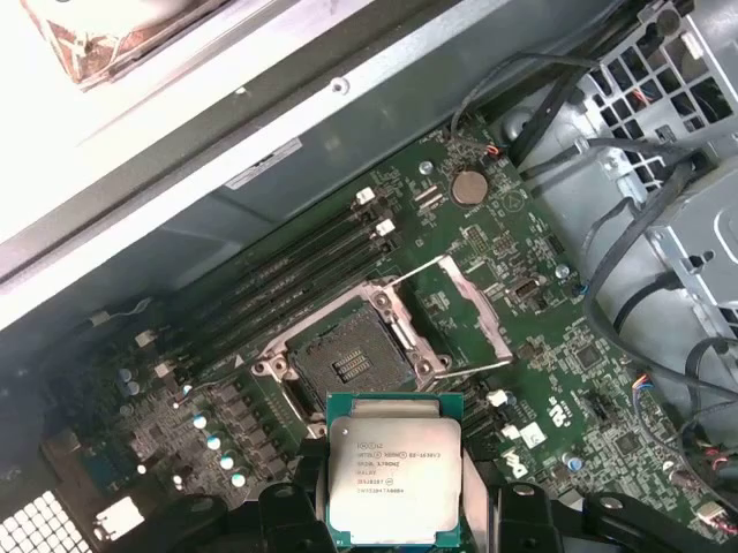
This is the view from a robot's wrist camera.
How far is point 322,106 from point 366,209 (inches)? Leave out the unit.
5.8
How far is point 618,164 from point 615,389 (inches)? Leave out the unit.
5.5
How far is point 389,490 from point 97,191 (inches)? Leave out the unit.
4.8
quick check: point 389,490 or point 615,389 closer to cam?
point 389,490
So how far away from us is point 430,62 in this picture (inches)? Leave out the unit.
6.4
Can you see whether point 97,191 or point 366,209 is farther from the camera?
point 366,209
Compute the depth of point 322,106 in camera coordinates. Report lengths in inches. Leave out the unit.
4.7
